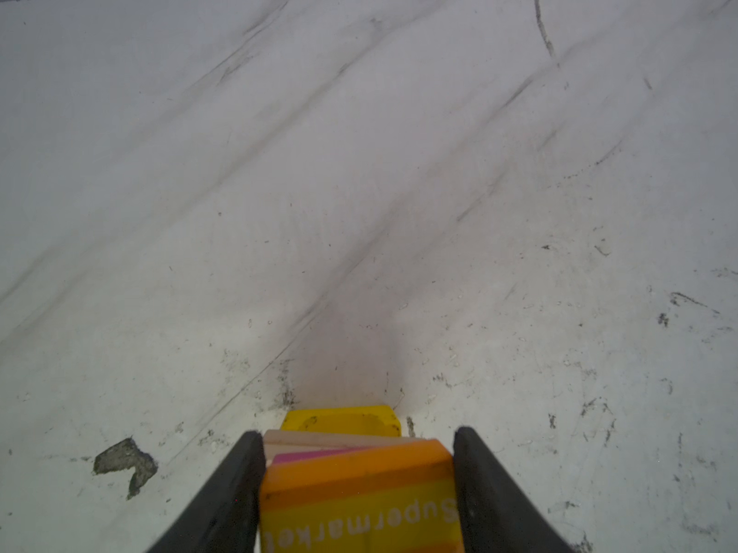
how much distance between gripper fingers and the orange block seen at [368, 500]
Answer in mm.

21

